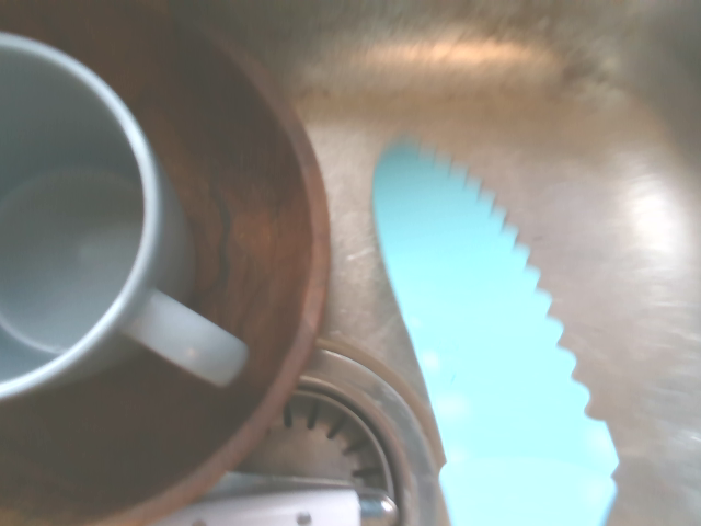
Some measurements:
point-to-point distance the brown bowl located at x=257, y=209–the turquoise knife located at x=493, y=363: 106 millimeters.
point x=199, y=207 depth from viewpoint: 245 millimeters.
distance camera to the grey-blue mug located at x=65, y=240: 235 millimeters.
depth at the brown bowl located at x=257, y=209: 235 millimeters.
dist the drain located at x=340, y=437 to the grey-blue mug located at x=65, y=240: 122 millimeters.
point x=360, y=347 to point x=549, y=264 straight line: 80 millimeters.
